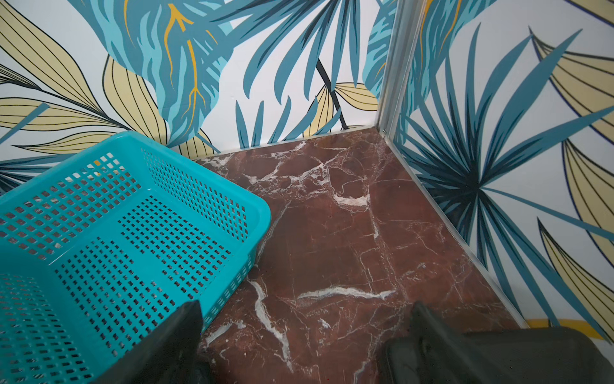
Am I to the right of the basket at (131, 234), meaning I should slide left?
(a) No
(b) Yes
(b) Yes
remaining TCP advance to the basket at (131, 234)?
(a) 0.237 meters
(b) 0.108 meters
(a) 0.237 meters
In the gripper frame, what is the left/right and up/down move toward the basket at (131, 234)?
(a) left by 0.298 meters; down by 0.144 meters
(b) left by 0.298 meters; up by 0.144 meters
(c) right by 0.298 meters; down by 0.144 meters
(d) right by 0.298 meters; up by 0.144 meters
(a) left by 0.298 meters; down by 0.144 meters
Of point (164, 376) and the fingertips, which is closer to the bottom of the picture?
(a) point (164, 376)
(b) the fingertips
(a) point (164, 376)
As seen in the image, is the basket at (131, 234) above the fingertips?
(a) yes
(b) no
(a) yes
